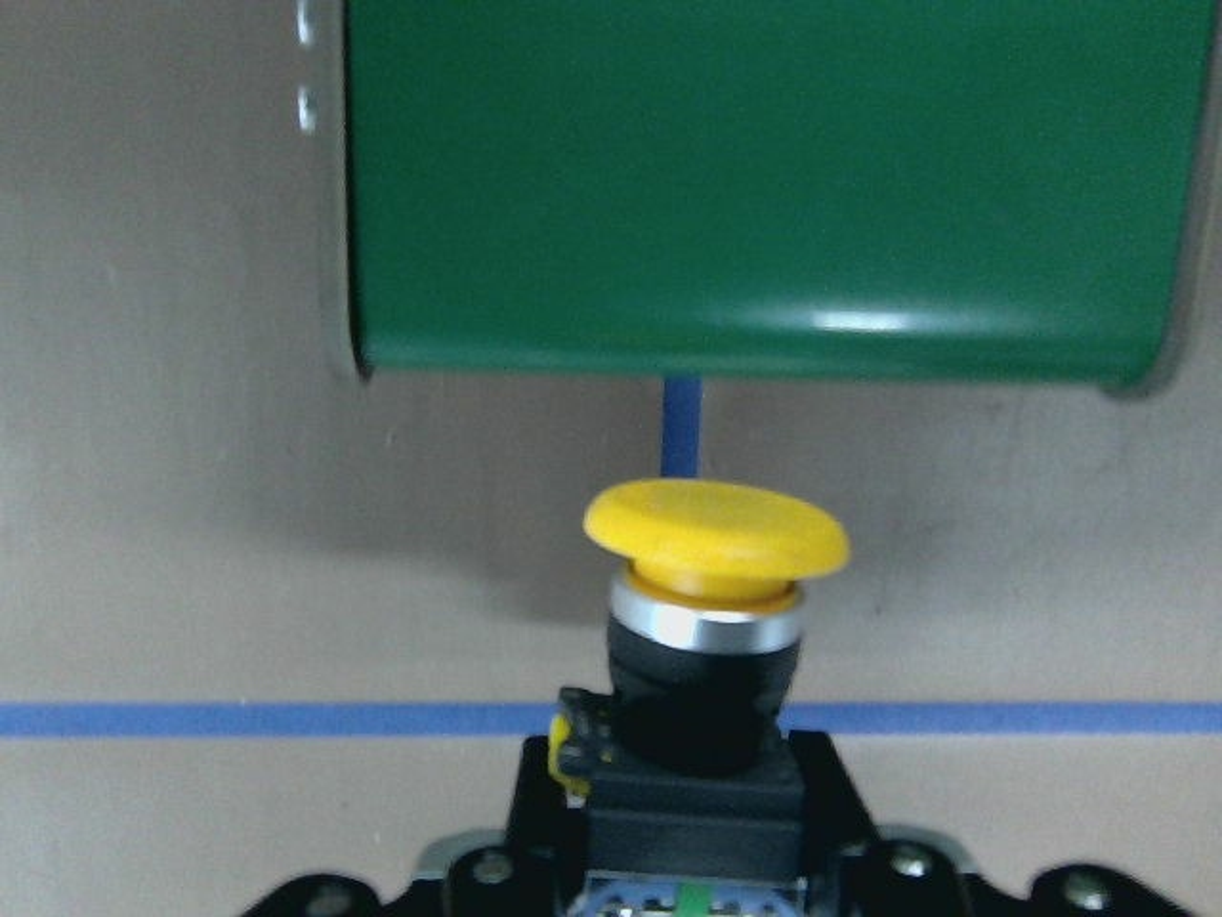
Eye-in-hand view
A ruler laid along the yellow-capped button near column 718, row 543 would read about 4.2 centimetres.
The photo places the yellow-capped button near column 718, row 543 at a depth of 12.6 centimetres.
